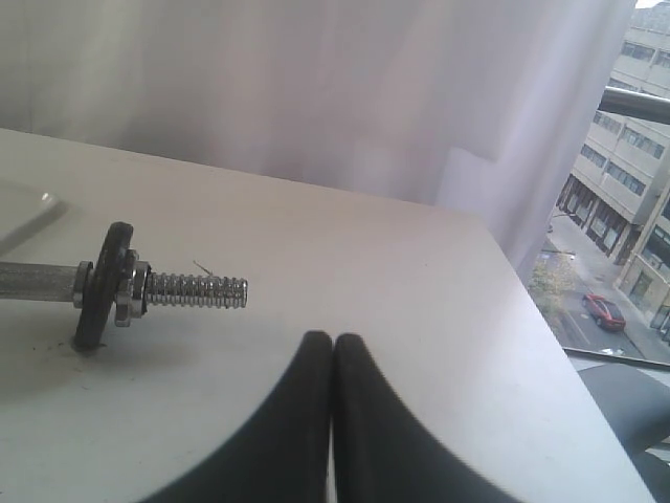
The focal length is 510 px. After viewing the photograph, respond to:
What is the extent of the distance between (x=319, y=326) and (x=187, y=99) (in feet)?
1.441

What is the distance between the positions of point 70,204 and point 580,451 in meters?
0.529

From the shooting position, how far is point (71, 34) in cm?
70.4

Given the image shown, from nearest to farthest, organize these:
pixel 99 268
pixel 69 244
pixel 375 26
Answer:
pixel 99 268, pixel 69 244, pixel 375 26

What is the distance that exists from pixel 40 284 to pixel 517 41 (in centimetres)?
62.5

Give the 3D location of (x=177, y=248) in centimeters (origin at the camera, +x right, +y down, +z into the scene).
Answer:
(-15.7, 1.9, 51.8)

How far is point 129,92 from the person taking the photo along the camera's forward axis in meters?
0.734

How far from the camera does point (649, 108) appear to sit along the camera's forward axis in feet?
3.777

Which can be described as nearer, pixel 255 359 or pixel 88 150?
pixel 255 359

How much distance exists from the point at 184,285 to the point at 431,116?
1.564ft

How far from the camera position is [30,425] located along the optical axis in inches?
12.18

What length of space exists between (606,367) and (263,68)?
581 mm

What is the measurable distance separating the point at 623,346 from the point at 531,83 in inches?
52.86

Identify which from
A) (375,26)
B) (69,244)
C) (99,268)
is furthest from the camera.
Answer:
(375,26)

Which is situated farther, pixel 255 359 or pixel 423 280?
pixel 423 280

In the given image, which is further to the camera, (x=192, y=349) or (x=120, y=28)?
(x=120, y=28)

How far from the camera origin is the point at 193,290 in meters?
0.389

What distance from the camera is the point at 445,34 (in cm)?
68.7

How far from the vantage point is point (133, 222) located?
550mm

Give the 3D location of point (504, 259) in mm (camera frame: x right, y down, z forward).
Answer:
(208, 36, 633)

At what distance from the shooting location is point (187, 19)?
2.251 feet

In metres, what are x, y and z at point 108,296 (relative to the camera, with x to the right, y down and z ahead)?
(-0.152, 0.045, 0.351)

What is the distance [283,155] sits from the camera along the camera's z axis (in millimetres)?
767
